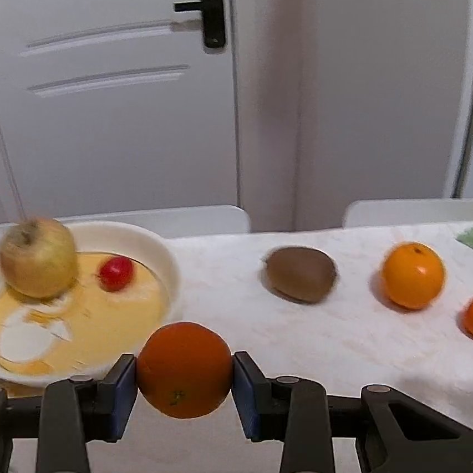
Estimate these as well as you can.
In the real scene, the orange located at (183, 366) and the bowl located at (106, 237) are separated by 290 mm, point to point.
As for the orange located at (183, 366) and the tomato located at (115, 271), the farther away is the tomato.
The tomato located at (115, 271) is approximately 32 mm in width.
